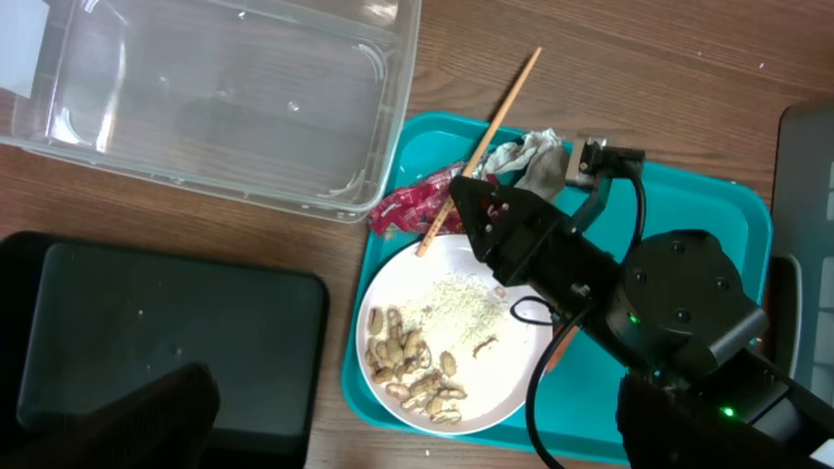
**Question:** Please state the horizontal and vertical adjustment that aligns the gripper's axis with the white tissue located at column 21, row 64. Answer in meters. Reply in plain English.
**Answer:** In the tool frame, pointing the fingers straight at the white tissue located at column 21, row 64 calls for a shift of 0.318 m left and 0.047 m up.

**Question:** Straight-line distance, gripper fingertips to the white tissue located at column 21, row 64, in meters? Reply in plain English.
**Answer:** Measured at the fingertips, my distance to the white tissue located at column 21, row 64 is 0.434 m.

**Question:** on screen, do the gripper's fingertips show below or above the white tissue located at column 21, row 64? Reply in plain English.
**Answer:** The gripper's fingertips appear below the white tissue located at column 21, row 64 in the photo.

